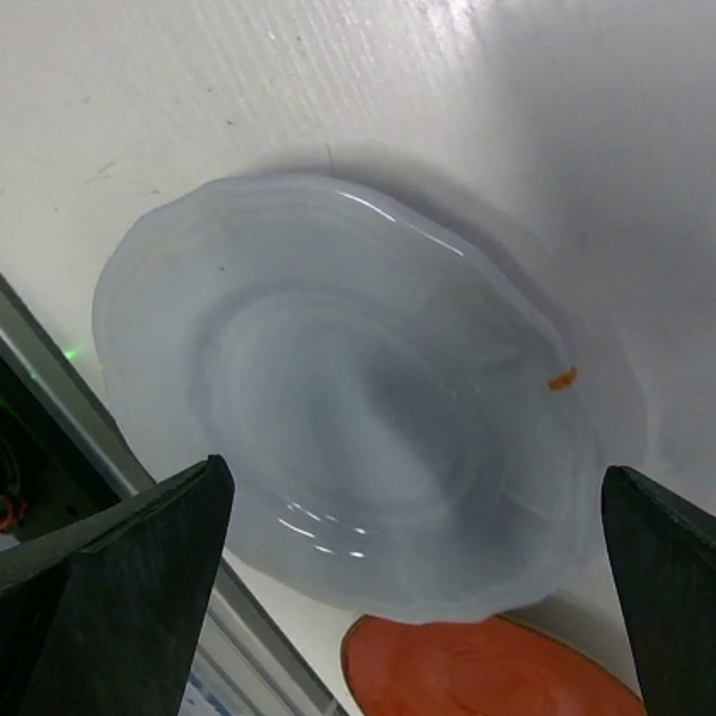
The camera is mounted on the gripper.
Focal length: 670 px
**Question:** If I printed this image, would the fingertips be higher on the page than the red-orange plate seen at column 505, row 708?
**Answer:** yes

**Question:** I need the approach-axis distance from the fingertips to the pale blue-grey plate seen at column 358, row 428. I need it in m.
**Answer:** 0.042

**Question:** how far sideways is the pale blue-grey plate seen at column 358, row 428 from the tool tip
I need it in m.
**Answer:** 0.020 left

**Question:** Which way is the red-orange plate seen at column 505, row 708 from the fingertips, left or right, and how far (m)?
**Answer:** 0.031 right

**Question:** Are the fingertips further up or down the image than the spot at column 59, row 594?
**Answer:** up

